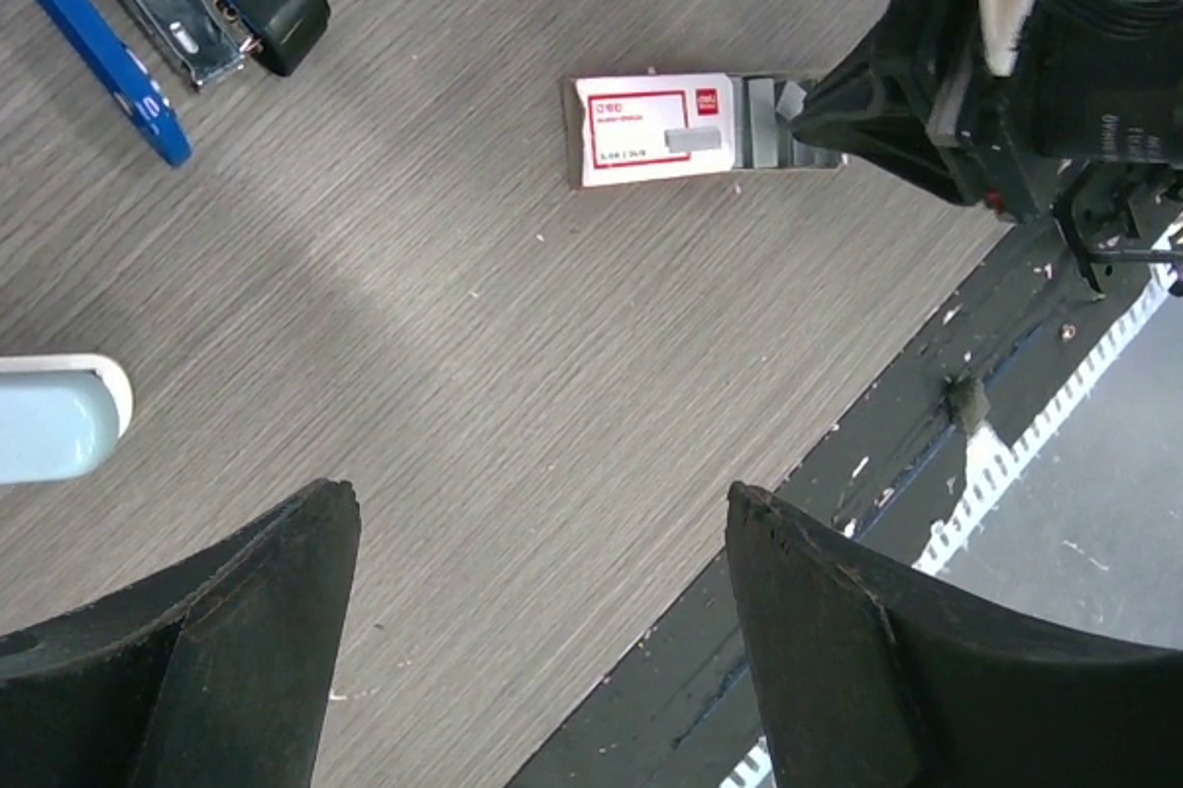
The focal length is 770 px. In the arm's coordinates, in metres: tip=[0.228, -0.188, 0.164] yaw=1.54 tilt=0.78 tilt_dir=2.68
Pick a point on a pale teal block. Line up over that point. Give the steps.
Pale teal block: at (12, 419)
Spot straight below the gripper: (382, 383)
Gap right in the image: about -0.105 m
Gap up in the image: about 0.005 m, ignoring height (the point only appears below the landing spot because of the viewpoint)
Image right, in the arm's axes = (cos(yaw), sin(yaw)) = (cos(1.54), sin(1.54)) = (0.031, 1.000)
Image up, in the arm's axes = (-sin(yaw), cos(yaw)) = (-1.000, 0.031)
Move = gap right * image right + gap up * image up = -0.105 * (0.031, 1.000) + 0.005 * (-1.000, 0.031) = (-0.008, -0.105) m
New position = tip + move = (0.228, -0.188) + (-0.008, -0.105) = (0.220, -0.293) m
Distance to move = sqrt((-0.008)^2 + (-0.105)^2) = 0.105 m
Lined up to begin with (within 0.02 m)? 0.105 >= 0.02, so no
